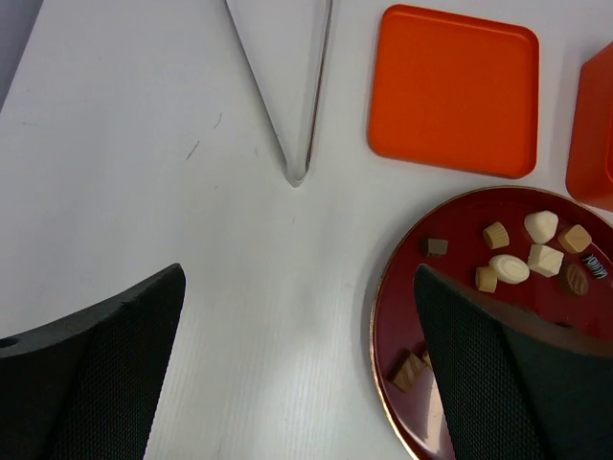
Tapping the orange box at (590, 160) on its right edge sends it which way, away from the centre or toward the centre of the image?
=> toward the centre
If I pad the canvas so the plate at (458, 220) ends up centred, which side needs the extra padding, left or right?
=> right
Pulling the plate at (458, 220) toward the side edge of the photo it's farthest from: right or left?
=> left
